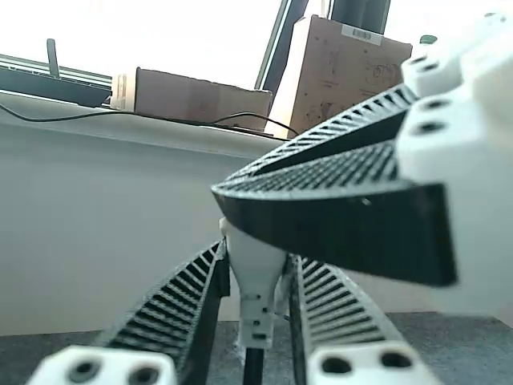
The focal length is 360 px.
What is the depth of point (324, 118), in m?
0.572
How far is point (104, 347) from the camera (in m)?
0.080
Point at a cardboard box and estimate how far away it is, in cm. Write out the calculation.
Location: (150, 92)
Edge pixels: (186, 120), (193, 79)
Span in the image = √((193 − 186)² + (120 − 79)²) = 42 px
True span ≈ 5.0 cm
Distance = focal length × true span ÷ span in the image = 360 × 5.0 ÷ 42 = 42.9 cm
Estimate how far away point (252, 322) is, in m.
0.127
